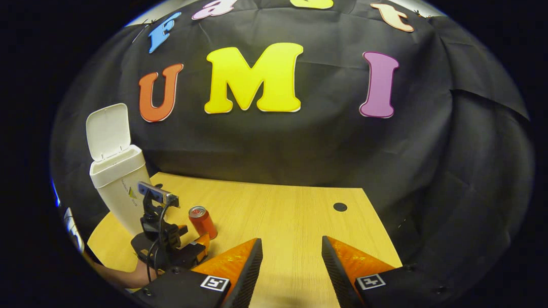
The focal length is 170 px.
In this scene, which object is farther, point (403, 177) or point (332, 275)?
point (403, 177)

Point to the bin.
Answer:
(119, 183)

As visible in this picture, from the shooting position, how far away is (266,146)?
0.62 m

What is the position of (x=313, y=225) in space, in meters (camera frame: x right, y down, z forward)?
(0.123, 0.261, 0.473)

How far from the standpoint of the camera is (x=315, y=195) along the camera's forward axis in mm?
634

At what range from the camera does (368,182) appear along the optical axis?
0.63 m

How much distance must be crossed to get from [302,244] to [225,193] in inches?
15.57

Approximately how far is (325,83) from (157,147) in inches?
32.38

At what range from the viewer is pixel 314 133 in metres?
0.57

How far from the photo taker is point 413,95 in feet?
1.46

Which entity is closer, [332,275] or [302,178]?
[332,275]

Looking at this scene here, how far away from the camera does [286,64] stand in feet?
1.62

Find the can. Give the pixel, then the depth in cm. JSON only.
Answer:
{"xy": [202, 222], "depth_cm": 37.7}

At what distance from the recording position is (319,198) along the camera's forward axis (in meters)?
0.62

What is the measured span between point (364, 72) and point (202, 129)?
0.67 m

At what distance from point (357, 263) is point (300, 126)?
0.53 m

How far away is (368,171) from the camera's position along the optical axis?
61.2 cm

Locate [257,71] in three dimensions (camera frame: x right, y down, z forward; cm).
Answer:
(-6.6, -33.6, 51.4)

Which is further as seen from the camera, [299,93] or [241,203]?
[241,203]
